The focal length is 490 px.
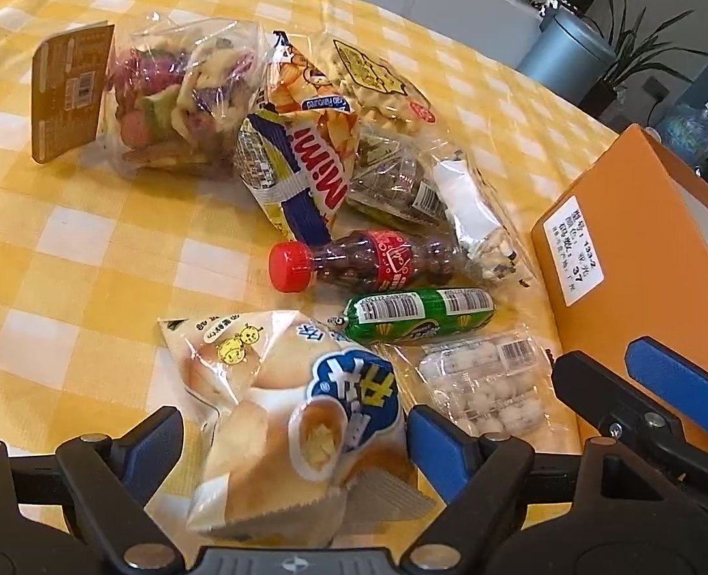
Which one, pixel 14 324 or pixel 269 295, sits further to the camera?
pixel 269 295

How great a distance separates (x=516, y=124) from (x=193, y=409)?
0.400 meters

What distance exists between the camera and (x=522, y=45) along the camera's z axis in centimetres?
145.1

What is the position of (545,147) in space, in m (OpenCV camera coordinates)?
(0.190, -0.136, 0.438)

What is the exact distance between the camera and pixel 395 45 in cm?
42.0

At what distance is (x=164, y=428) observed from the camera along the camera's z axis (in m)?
0.114

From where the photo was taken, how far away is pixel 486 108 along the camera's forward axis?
42.3cm

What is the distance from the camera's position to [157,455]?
10.8 cm

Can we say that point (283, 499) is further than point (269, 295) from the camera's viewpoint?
No

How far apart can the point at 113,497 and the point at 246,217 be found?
172 mm

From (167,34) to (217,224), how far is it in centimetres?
9.3

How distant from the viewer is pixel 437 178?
0.244 meters

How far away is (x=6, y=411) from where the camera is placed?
0.132 m

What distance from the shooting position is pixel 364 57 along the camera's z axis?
0.311m

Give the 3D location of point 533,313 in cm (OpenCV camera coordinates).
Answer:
(11.0, 1.5, 28.4)

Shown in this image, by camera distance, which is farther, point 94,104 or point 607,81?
point 607,81

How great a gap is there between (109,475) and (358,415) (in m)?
0.067

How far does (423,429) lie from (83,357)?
0.121 metres

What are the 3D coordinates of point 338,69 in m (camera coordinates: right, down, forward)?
(-0.007, -0.138, 0.286)

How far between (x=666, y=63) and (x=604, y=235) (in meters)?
2.141

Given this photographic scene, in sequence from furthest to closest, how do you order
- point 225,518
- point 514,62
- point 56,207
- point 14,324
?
point 514,62, point 56,207, point 14,324, point 225,518

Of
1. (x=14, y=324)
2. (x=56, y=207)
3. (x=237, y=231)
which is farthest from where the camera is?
(x=237, y=231)

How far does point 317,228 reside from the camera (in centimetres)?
21.6
